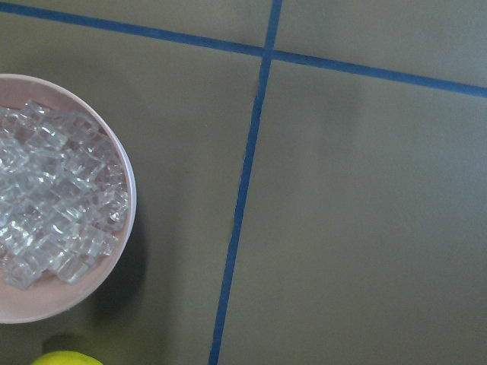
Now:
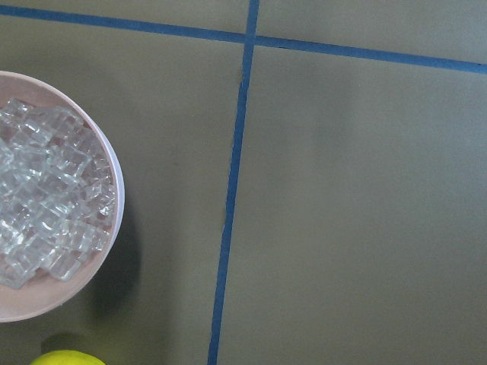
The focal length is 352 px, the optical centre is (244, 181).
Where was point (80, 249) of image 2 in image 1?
[89, 253]
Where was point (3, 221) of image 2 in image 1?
[13, 222]
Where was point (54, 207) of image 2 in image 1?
[65, 211]
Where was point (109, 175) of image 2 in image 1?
[122, 181]
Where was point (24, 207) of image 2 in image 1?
[36, 209]
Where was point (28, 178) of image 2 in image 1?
[41, 180]
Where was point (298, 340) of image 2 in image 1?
[298, 353]
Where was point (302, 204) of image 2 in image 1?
[310, 219]
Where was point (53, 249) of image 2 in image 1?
[62, 252]
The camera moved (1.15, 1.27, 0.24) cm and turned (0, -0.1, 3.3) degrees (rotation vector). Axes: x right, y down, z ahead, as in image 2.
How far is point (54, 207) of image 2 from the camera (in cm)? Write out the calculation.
Same point in image 1: (65, 211)
Lens distortion: small
Without the rotation = (65, 211) rotated by (0, 0.1, -3.3) degrees = (68, 221)
Shift in x = 68 − 54 = 14 px
Pixels from centre = 68 − 244 = -176 px
Depth = (focal length × move right − pixels from centre × move ahead) / shift = (352 × 1.15 − (-176) × 0.24) / 14 = (404.8 − (-42.24)) / 14 = 447.04 / 14 = 31.9 cm
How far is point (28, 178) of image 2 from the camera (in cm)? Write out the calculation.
Same point in image 1: (41, 180)
Lens distortion: small
Without the rotation = (41, 180) rotated by (0, 0.1, -3.3) degrees = (42, 192)
Shift in x = 42 − 28 = 14 px
Pixels from centre = 42 − 244 = -202 px
Depth = (focal length × move right − pixels from centre × move ahead) / shift = (352 × 1.15 − (-202) × 0.24) / 14 = (404.8 − (-48.48)) / 14 = 453.28 / 14 = 32.4 cm
